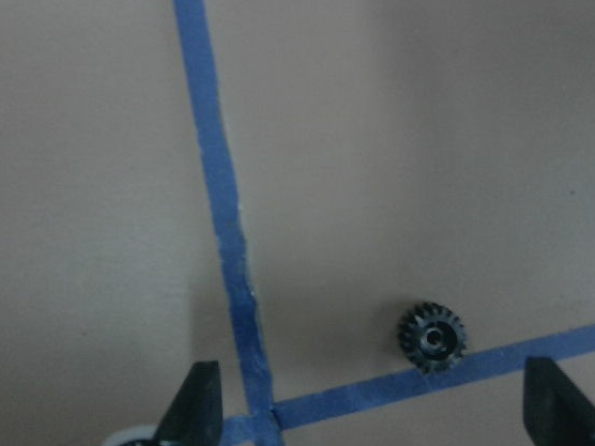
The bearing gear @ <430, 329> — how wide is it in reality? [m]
0.022 meters
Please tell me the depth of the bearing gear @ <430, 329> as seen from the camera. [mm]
170 millimeters
